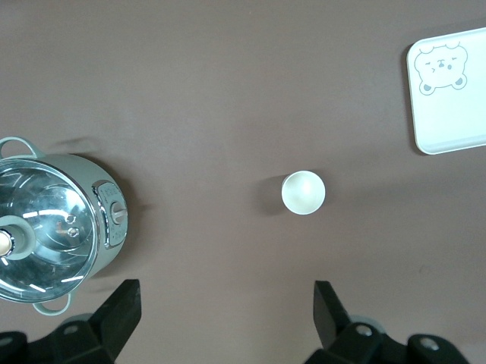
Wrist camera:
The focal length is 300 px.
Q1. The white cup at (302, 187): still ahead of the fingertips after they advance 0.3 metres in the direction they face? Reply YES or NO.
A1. YES.

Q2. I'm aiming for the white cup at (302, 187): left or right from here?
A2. right

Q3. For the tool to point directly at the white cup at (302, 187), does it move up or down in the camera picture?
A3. up

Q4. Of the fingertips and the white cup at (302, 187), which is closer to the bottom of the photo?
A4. The fingertips.

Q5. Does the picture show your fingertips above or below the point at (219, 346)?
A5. Above.

